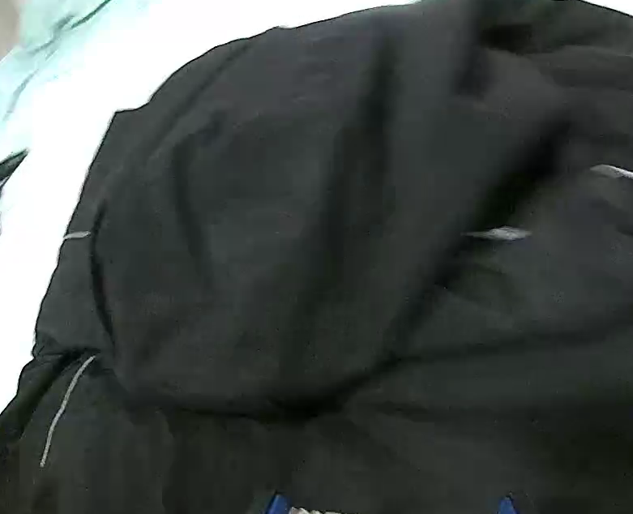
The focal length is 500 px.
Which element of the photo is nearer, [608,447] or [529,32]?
[608,447]

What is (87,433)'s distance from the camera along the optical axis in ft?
1.021

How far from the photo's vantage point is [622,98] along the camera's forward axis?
0.225m

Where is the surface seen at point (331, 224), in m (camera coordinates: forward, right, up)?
(0.253, 0.007, 0.017)

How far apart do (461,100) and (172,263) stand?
18.6cm

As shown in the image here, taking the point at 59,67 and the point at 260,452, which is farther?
the point at 59,67

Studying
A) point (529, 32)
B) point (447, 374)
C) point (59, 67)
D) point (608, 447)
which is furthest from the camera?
point (59, 67)

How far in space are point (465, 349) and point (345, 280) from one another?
6.8 centimetres

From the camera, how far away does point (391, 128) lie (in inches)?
10.05

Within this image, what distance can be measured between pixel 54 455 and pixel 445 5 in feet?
1.310

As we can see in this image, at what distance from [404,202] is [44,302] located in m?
0.319

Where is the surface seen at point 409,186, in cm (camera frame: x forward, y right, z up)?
(24.3, 4.5, 3.5)

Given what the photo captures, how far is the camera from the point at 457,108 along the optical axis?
247mm

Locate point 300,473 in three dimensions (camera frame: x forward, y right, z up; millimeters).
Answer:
(227, -10, -104)

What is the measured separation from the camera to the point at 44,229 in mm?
560

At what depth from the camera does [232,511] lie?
0.236m

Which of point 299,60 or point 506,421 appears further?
point 299,60

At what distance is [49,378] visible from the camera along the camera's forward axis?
0.362 meters

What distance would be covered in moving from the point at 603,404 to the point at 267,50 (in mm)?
280

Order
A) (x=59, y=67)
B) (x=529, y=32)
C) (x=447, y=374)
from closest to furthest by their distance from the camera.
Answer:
(x=447, y=374), (x=529, y=32), (x=59, y=67)

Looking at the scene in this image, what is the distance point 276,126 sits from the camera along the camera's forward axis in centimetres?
27.4

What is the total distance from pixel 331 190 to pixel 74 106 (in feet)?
2.196

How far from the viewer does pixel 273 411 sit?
25.2cm
